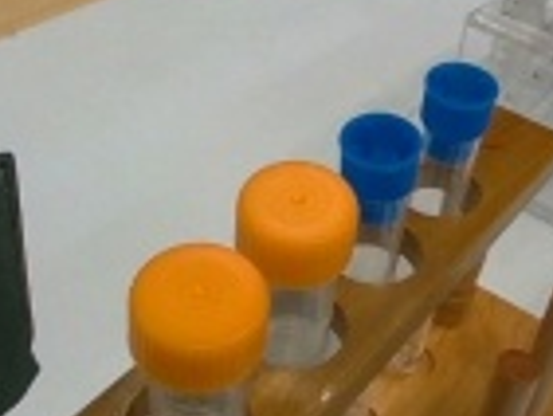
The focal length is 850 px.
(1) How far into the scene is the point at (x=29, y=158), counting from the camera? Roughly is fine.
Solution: Around 0.35 m
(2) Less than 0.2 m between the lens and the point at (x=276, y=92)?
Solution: No
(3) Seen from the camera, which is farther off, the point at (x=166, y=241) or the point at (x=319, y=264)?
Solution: The point at (x=166, y=241)
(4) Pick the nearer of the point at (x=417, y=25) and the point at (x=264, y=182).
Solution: The point at (x=264, y=182)
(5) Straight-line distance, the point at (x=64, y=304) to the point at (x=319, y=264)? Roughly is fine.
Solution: Around 0.17 m
